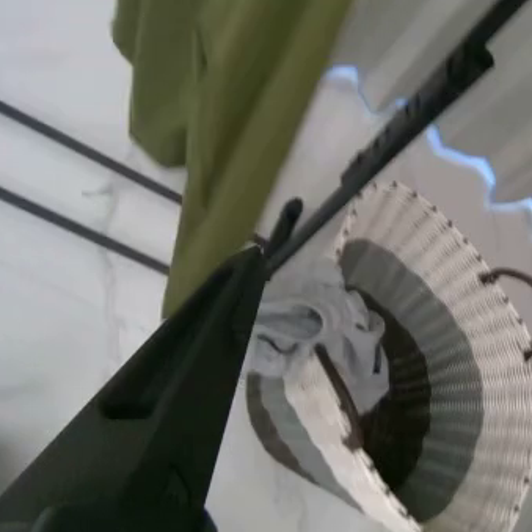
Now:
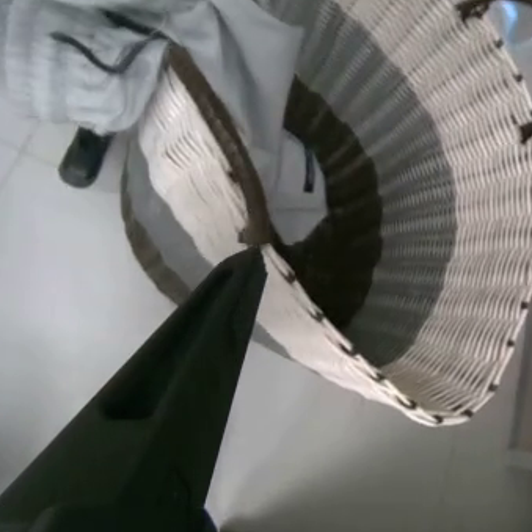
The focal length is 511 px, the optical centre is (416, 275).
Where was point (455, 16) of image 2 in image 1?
[478, 280]
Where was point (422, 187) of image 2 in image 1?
[460, 380]
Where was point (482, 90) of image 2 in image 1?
[498, 324]
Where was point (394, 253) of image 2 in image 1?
[439, 427]
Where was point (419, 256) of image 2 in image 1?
[457, 431]
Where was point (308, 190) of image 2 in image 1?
[376, 371]
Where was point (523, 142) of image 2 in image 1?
[525, 361]
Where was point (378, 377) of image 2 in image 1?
[423, 531]
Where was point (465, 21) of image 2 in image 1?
[484, 283]
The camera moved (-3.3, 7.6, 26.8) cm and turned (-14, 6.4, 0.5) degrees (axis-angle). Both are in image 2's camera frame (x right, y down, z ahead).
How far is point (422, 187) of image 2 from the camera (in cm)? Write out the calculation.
In image 1: (460, 380)
Lens distortion: small
Without the rotation = (460, 380) rotated by (14, -6.4, -0.5) degrees = (403, 253)
Parallax in y = 253 - 187 = 66 px
Pixels from centre = 253 - 275 = -22 px
Depth = (focal length × move down - pixels from centre × move ahead) / parallax = (511 × 7.6 - (-22) × 26.8) / 66 = (3883.6 - (-589.6)) / 66 = 4473.2 / 66 = 67.8 cm
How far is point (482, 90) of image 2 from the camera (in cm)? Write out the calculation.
In image 1: (498, 324)
Lens distortion: small
Without the rotation = (498, 324) rotated by (14, -6.4, -0.5) degrees = (440, 198)
Parallax in y = 198 - 90 = 108 px
Pixels from centre = 198 - 275 = -77 px
Depth = (focal length × move down - pixels from centre × move ahead) / parallax = (511 × 7.6 - (-77) × 26.8) / 108 = (3883.6 - (-2063.6)) / 108 = 5947.2 / 108 = 55.1 cm
